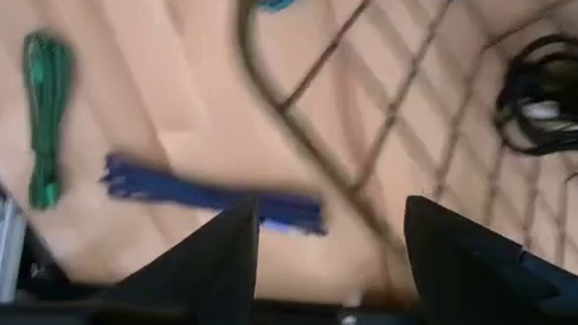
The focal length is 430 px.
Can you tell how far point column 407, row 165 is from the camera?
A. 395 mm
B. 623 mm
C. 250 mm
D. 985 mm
C
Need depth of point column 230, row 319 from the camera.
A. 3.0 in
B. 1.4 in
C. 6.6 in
A
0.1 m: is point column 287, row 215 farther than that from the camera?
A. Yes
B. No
A
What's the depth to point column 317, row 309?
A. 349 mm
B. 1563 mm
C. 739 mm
A
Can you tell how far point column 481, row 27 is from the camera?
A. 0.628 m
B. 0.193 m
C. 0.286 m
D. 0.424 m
B
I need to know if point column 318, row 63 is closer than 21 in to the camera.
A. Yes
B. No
A
